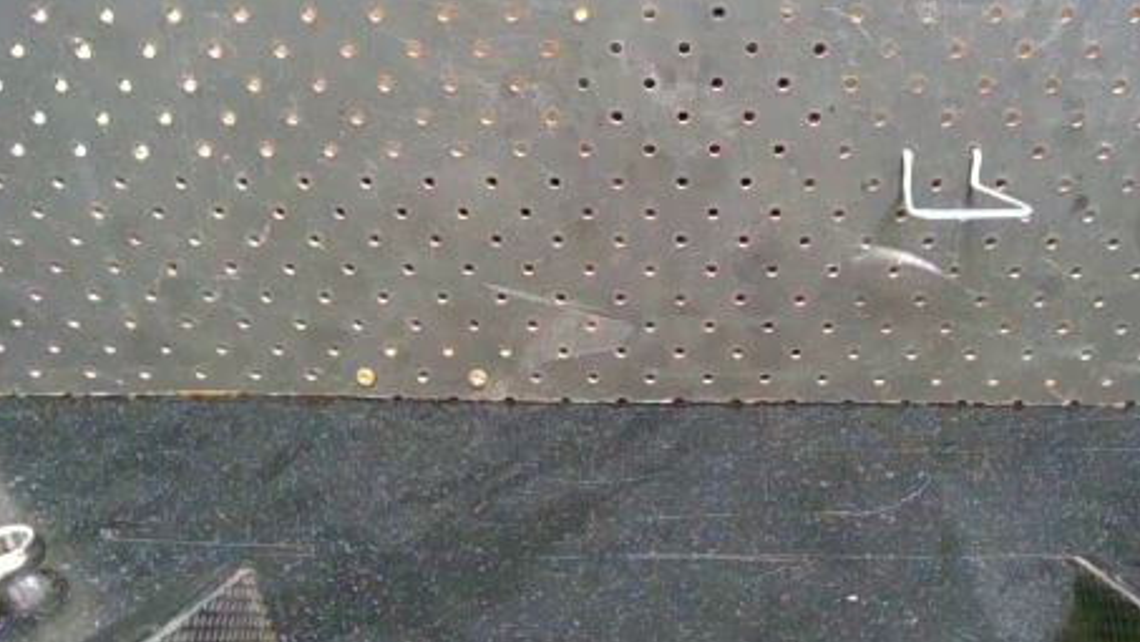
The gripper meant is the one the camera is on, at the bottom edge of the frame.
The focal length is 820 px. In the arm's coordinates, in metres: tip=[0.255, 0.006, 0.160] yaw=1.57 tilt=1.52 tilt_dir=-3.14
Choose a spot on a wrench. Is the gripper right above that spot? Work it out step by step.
Wrench: at (1, 552)
Going straight down, the gripper lands: below the picture
Error right in the picture ≈ -0.241 m
Error up in the picture ≈ 0.130 m
Picture right, in the arm's axes = (cos(yaw), sin(yaw)) = (cos(1.57), sin(1.57)) = (0.001, 1.000)
Picture up, in the arm's axes = (-sin(yaw), cos(yaw)) = (-1.000, 0.001)
Move = error right * picture right + error up * picture up = -0.241 * (0.001, 1.000) + 0.130 * (-1.000, 0.001) = (-0.130, -0.241) m
Goal = tip + move = (0.255, 0.006) + (-0.130, -0.241) = (0.125, -0.235) m
Length of the move = sqrt((-0.130)^2 + (-0.241)^2) = 0.274 m
Lined up (within 0.02 m)? 0.274 >= 0.02, so no
